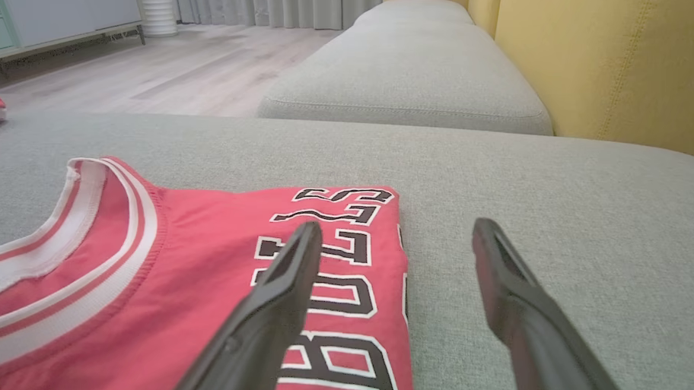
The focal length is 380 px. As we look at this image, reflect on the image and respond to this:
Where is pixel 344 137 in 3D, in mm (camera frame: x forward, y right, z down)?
(417, -2, -63)

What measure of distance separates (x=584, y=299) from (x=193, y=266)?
0.222 metres

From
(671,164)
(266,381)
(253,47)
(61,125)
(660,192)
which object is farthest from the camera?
(253,47)

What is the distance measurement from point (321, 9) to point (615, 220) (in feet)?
12.749

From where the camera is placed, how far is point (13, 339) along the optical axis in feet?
0.545

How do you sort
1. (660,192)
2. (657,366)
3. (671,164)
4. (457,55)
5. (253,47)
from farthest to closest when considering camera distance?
(253,47) > (457,55) > (671,164) > (660,192) > (657,366)

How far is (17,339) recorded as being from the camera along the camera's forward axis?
167mm

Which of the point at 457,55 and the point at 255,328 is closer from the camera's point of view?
the point at 255,328

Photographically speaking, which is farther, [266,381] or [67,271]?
[67,271]

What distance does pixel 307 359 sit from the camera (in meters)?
0.163

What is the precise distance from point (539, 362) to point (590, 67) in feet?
2.184

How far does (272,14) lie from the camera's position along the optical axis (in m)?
3.780

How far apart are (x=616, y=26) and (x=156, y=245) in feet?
2.092

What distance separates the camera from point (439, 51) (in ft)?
2.943

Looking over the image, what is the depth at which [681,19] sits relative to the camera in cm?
44.4

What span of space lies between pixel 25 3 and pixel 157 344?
8.924 ft

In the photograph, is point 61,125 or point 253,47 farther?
point 253,47

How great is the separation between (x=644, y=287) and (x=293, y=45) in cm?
307.1

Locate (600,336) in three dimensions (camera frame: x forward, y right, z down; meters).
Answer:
(0.189, 0.139, 0.078)

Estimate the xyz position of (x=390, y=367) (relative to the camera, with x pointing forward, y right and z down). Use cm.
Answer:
(16.5, 2.0, 7.8)

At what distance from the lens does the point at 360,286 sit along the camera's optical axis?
19.0 centimetres

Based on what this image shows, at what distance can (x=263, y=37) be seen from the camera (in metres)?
3.259

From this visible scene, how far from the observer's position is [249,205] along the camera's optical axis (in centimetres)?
25.0
